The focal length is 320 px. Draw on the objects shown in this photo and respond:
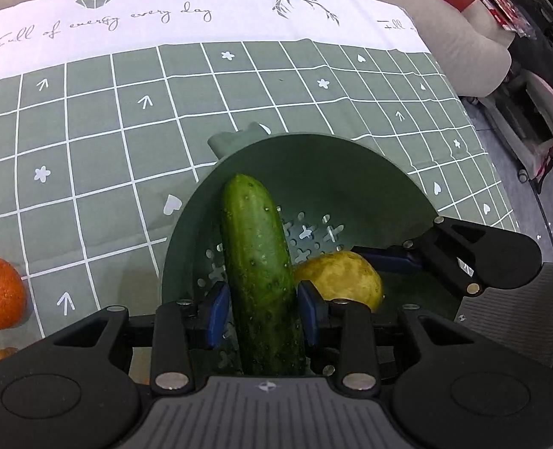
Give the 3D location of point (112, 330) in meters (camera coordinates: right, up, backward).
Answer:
(-0.046, -0.030, -0.078)

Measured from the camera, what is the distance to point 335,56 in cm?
35.5

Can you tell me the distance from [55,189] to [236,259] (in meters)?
0.16

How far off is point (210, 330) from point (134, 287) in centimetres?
12.6

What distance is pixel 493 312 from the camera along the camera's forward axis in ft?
0.41

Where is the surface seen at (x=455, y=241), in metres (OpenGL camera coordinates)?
(0.110, -0.012, -0.174)

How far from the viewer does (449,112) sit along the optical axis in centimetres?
40.7

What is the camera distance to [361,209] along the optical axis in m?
0.24

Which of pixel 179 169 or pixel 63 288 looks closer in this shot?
pixel 63 288

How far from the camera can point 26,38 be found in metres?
0.22

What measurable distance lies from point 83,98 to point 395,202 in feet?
0.90

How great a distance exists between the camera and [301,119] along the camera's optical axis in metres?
0.30

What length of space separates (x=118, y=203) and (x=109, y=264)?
0.149 feet

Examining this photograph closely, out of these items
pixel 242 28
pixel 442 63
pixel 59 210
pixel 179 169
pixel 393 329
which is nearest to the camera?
pixel 393 329

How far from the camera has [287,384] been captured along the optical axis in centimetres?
6.1

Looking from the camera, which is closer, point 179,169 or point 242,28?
point 179,169

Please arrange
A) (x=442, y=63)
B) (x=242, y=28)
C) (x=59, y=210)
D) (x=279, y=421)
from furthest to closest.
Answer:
1. (x=442, y=63)
2. (x=242, y=28)
3. (x=59, y=210)
4. (x=279, y=421)

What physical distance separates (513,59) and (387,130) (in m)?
1.32

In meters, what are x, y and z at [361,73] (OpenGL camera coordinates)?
(0.110, 0.191, -0.362)

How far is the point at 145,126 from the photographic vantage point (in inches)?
9.36

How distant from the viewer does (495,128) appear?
1.27 meters

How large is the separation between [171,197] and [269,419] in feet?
0.66

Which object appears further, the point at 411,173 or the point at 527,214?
the point at 527,214
